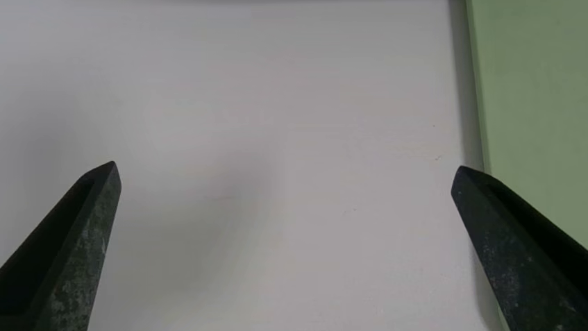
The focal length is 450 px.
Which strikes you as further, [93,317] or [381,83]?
[381,83]

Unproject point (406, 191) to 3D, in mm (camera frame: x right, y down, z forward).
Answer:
(64, 15, 263)

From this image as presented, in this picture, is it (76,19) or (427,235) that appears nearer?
(427,235)

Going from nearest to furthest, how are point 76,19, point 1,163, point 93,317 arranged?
point 93,317, point 1,163, point 76,19

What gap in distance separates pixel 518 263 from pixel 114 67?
0.26 meters

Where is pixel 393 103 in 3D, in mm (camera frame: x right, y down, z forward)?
(59, -37, 279)

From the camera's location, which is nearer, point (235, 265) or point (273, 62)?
point (235, 265)

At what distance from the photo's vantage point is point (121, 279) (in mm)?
241

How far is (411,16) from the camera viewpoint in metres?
0.30

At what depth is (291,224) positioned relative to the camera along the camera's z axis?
255 millimetres

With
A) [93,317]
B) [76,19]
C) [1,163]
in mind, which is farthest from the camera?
[76,19]

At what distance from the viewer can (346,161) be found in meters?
0.27

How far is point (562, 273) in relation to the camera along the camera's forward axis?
0.284 feet

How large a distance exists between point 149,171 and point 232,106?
64 mm

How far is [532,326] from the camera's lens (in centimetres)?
9.1

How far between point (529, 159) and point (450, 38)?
0.287ft

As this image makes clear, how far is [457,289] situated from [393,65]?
0.450ft

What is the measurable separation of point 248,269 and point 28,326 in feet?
0.60

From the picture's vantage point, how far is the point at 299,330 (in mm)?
238

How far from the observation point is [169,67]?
11.02 inches

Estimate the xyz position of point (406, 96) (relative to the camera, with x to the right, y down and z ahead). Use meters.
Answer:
(0.067, -0.042, 0.281)

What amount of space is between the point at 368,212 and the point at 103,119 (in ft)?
0.56

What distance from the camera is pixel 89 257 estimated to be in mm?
93
